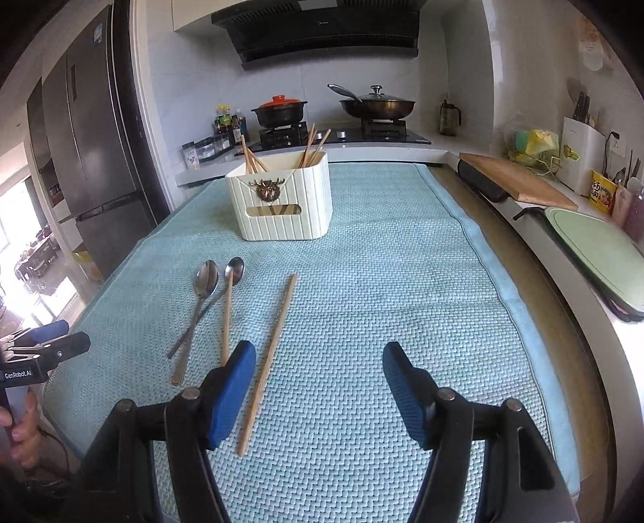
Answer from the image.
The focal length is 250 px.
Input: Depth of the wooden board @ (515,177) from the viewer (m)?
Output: about 0.401 m
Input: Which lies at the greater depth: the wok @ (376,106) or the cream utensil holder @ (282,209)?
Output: the wok
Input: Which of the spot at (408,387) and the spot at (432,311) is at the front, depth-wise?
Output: the spot at (408,387)
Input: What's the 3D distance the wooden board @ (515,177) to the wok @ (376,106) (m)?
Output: about 0.588 m
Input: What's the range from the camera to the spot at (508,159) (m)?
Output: about 0.629 m
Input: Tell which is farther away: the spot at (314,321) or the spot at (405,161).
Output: the spot at (405,161)
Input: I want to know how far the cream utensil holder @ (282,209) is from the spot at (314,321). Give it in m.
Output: about 0.197 m
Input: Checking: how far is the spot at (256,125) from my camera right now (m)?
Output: about 1.172 m
